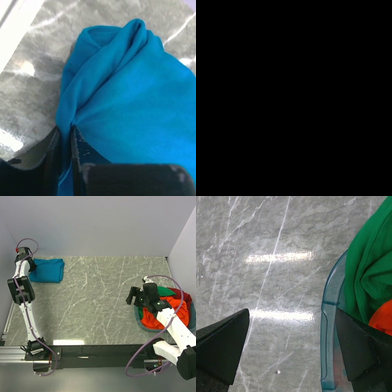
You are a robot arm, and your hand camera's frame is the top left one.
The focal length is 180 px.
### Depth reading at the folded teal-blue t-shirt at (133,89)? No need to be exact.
153 millimetres

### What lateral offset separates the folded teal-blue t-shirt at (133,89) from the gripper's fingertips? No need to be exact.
right: 57 millimetres

